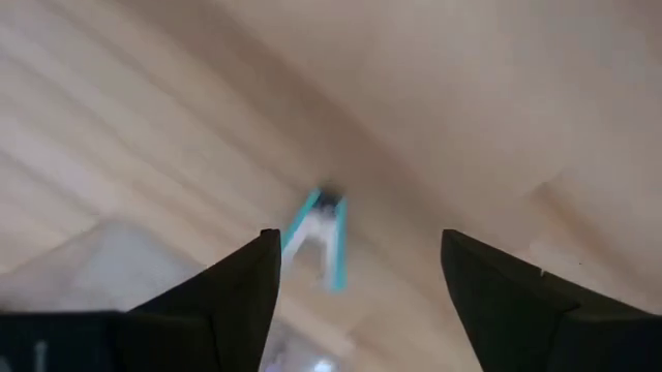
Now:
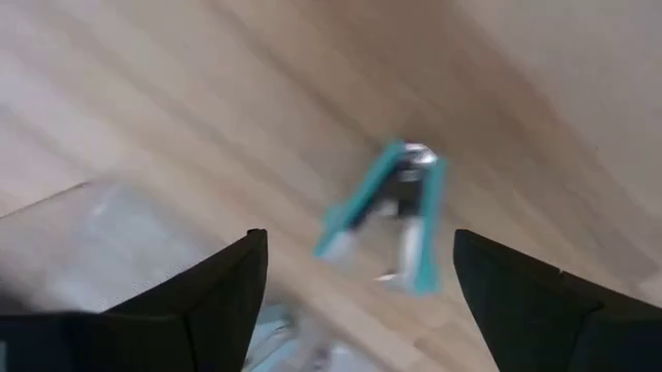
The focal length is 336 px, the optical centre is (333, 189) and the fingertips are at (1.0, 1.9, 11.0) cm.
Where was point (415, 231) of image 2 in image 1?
[332, 248]
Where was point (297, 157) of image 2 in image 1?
[247, 200]
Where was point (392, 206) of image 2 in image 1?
[318, 231]
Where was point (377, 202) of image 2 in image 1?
[308, 229]
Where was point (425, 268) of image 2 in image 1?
[338, 270]
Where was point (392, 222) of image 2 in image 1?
[318, 242]
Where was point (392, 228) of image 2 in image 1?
[319, 246]
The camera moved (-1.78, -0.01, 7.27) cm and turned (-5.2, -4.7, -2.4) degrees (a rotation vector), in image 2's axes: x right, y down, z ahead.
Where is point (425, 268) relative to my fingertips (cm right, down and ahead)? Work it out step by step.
Same point in image 1: (338, 270)
Lens distortion: small
Corrected for the turn = (338, 270) rotated by (5.2, 4.7, 2.4) degrees = (363, 239)
Disparity in x = 363 - 425 = -62 px
Pixels from centre = 363 - 333 = 30 px
Depth = (focal length * move right - pixels from centre * move ahead) / disparity = (336 * (-1.78) - 30 * 7.27) / (-62) = (-598.08 - 218.1) / (-62) = -816.18 / (-62) = 13.2 cm
Right of the camera = (x - centre x) * depth / focal length = (425 - 333) * 13.2 / 336 = 3.6 cm
Down from the camera = (y - centre y) * depth / focal length = (268 - 189) * 13.2 / 336 = 3.1 cm
From the fingertips = (right, down, depth) - fingertips = (3.6, 3.1, 13.2) - (1.0, 1.9, 11.0) = (2.6, 1.2, 2.2) cm
If I closed now, would that point be between the fingertips? no
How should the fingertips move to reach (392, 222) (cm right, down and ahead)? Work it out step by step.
Same point in image 1: (318, 242)
Lens distortion: small
Corrected for the turn = (318, 242) rotated by (5.2, 4.7, 2.4) degrees = (344, 211)
Disparity in x = 344 - 392 = -48 px
Pixels from centre = 344 - 333 = 11 px
Depth = (focal length * move right - pixels from centre * move ahead) / disparity = (336 * (-1.78) - 11 * 7.27) / (-48) = (-598.08 - 79.97) / (-48) = -678.05 / (-48) = 14.1 cm
Right of the camera = (x - centre x) * depth / focal length = (392 - 333) * 14.1 / 336 = 2.5 cm
Down from the camera = (y - centre y) * depth / focal length = (222 - 189) * 14.1 / 336 = 1.4 cm
From the fingertips = (right, down, depth) - fingertips = (2.5, 1.4, 14.1) - (1.0, 1.9, 11.0) = (1.5, -0.5, 3.1) cm
If I closed now, would that point be between the fingertips? no
